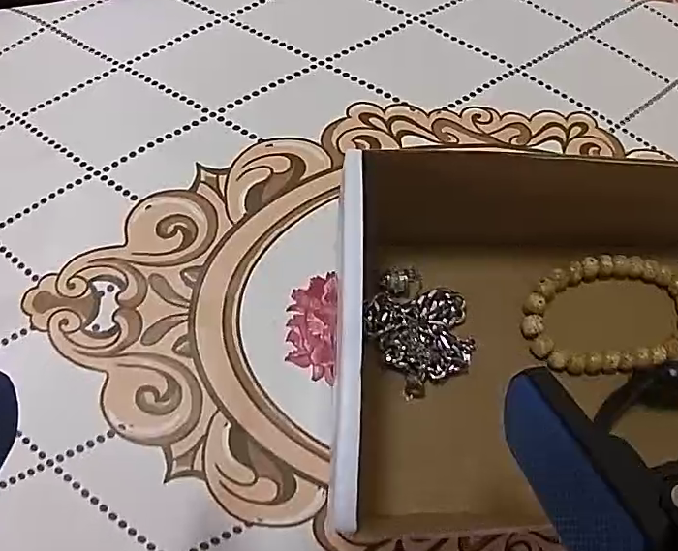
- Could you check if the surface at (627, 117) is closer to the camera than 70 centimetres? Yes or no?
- Yes
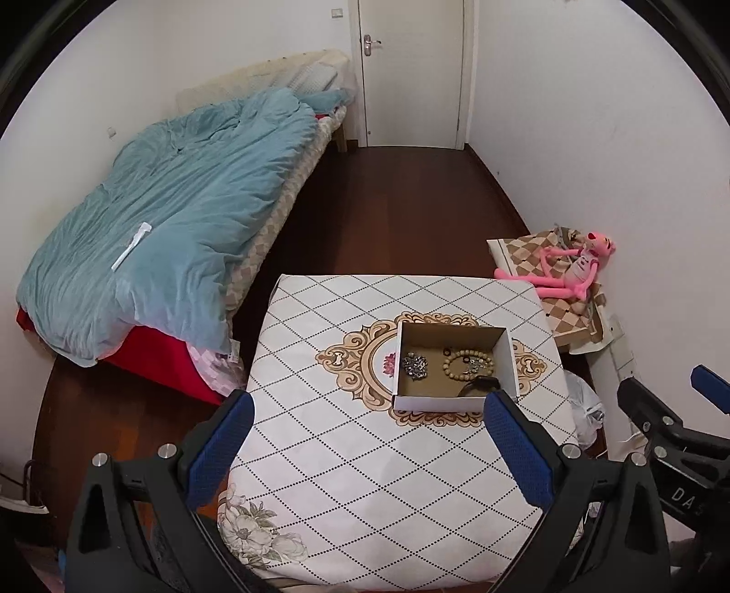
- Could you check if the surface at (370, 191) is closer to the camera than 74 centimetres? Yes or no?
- No
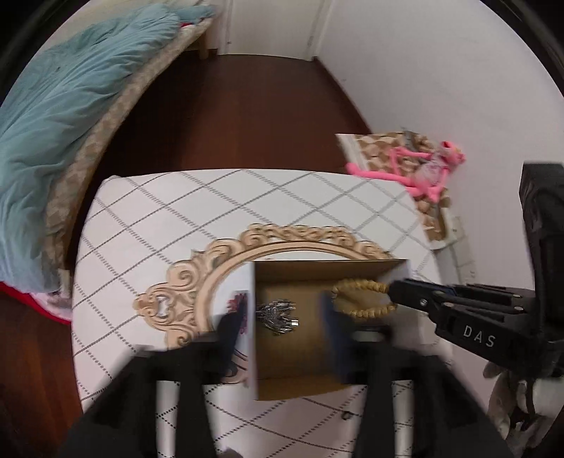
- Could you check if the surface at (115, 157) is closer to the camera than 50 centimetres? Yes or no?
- No
